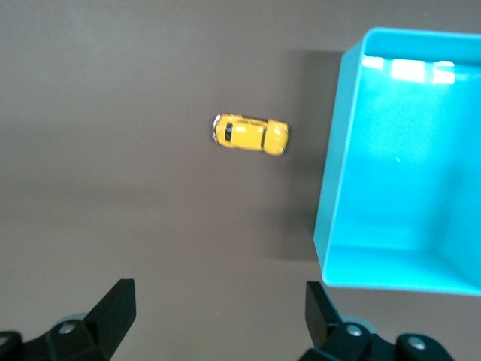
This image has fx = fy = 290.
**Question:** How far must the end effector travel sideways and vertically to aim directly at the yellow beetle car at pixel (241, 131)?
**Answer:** Move 1.2 cm right and 10.0 cm up to align with the yellow beetle car at pixel (241, 131).

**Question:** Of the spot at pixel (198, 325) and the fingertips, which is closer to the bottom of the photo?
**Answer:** The spot at pixel (198, 325) is closer to the bottom edge than the fingertips.

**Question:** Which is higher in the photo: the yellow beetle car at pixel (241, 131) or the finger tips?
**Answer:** The yellow beetle car at pixel (241, 131) is higher in the photo.

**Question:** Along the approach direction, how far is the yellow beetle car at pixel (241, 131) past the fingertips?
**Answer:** Approximately 25.6 cm.

